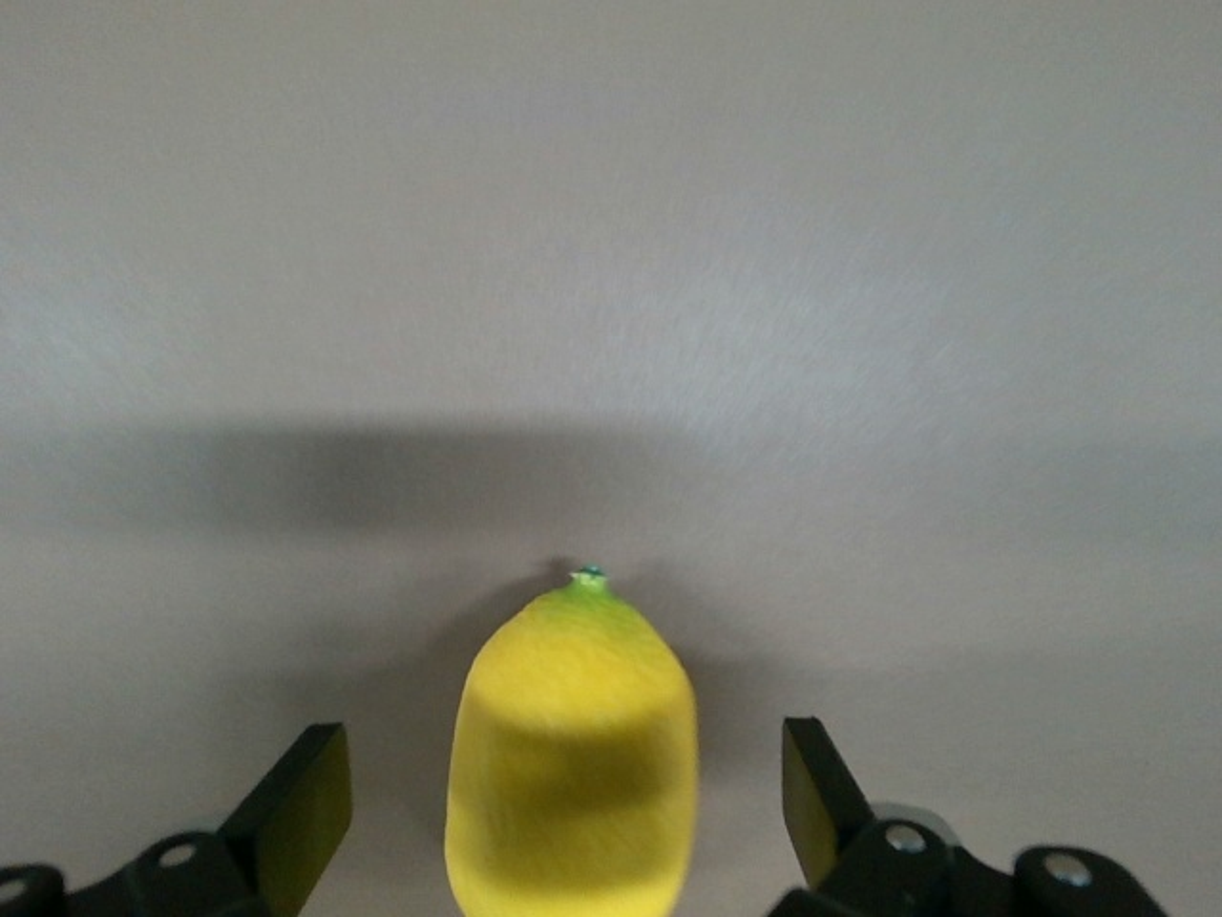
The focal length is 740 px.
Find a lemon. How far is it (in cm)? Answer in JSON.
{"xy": [569, 801], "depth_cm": 14.5}
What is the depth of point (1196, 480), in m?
0.200
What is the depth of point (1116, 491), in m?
0.200
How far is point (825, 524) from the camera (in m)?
0.200
